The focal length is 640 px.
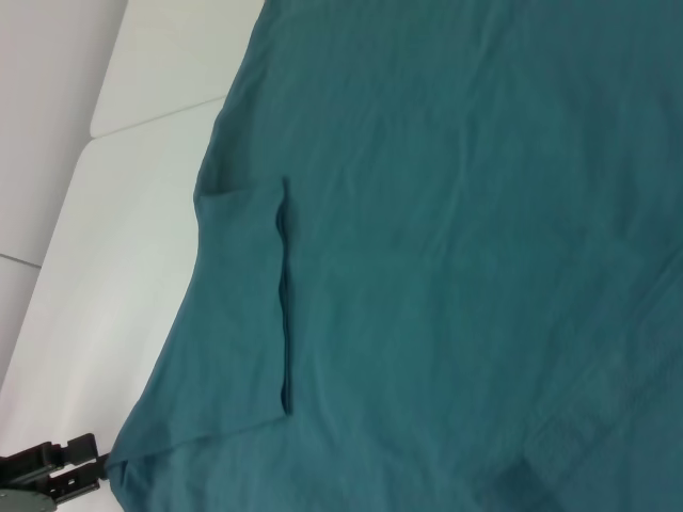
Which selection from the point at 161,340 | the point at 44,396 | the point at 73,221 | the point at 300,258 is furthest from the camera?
the point at 73,221

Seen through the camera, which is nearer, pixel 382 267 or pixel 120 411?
pixel 382 267

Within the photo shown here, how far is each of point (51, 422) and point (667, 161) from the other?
585 millimetres

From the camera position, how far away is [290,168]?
49.7cm

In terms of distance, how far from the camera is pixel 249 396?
0.441 meters

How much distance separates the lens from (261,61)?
579 millimetres

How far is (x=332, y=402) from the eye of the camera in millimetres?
390

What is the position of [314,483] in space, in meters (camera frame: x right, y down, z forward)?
(-0.020, 0.132, 0.379)

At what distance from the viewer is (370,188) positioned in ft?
1.404

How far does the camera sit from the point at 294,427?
0.405m

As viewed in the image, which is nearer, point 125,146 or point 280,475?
point 280,475

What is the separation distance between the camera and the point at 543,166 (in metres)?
0.340

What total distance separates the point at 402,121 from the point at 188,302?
0.228 metres

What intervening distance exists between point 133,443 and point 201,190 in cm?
21.2

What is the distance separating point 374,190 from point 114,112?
484 mm

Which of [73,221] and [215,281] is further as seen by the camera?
[73,221]

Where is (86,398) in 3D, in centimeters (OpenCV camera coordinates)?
(-24.0, 12.9, 60.0)

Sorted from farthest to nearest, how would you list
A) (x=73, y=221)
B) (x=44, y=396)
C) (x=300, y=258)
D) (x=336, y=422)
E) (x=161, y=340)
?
1. (x=73, y=221)
2. (x=44, y=396)
3. (x=161, y=340)
4. (x=300, y=258)
5. (x=336, y=422)

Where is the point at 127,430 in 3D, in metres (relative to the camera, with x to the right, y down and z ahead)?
(-0.171, 0.134, 0.507)

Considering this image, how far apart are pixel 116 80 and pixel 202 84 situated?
8.79 inches

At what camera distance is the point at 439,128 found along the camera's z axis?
1.324 feet

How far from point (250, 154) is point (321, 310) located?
7.24 inches

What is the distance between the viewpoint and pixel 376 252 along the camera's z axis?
405mm
